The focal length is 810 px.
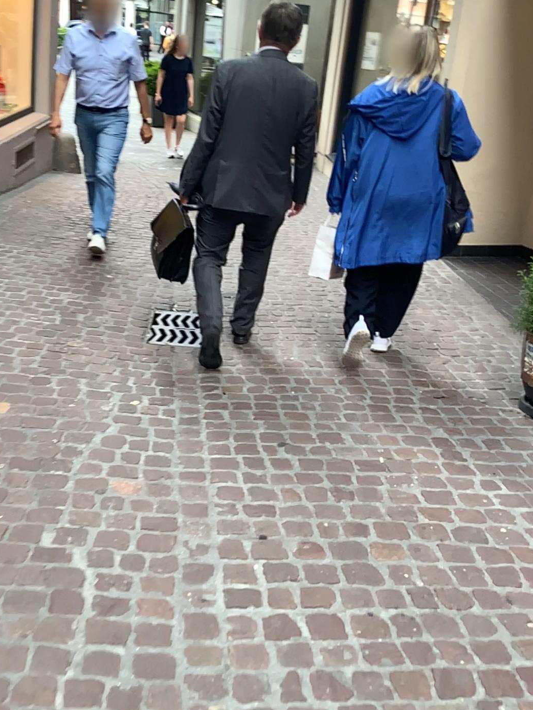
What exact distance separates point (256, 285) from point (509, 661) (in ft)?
7.58

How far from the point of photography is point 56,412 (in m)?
3.13

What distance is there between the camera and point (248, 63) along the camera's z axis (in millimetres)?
3494

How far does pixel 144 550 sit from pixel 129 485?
38cm

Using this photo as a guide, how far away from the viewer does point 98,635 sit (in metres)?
1.99

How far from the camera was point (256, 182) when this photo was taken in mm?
3615

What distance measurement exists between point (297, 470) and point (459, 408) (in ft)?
3.23

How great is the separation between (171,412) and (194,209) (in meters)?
1.00

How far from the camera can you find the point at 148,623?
6.76 ft

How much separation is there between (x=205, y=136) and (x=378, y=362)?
4.53 ft

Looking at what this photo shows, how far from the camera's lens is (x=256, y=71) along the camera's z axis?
3.48 m

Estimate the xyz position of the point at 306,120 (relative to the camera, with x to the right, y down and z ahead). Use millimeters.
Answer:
(180, -1071, 3676)

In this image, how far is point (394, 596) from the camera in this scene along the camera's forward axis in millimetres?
2259

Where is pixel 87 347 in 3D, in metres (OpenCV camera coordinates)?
(-0.85, -0.04, 3.85)

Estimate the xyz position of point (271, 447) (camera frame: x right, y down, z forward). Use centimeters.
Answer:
(2, 35, 309)

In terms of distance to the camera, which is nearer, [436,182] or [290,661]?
[290,661]

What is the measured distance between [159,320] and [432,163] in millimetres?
1556

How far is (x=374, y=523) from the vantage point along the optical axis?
2618mm

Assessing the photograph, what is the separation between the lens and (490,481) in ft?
9.68
